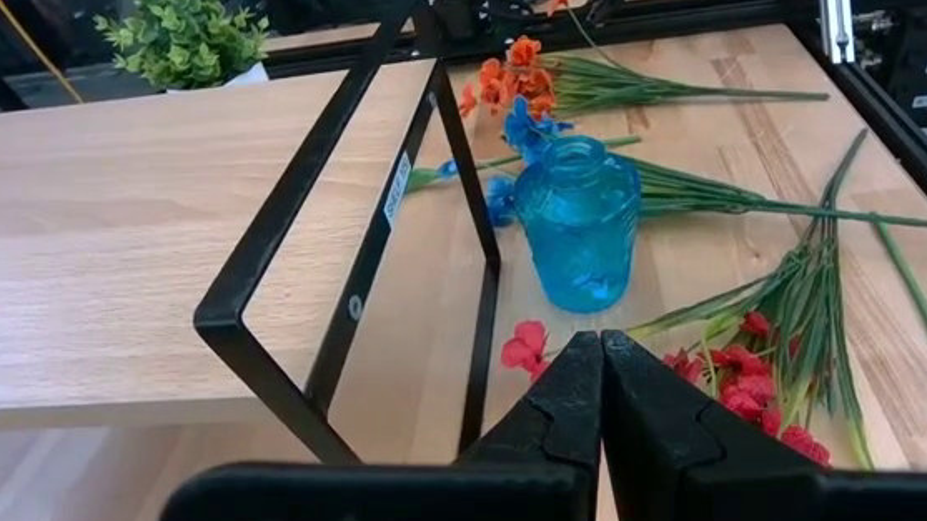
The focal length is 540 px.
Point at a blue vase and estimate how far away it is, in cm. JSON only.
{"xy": [578, 192], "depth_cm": 28.5}
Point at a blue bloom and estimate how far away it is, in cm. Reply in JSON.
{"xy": [500, 183], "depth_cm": 43.6}
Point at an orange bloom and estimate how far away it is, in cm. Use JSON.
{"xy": [525, 49], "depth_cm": 54.3}
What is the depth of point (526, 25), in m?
0.61
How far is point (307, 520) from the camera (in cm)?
3.6
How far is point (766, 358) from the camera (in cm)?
27.0
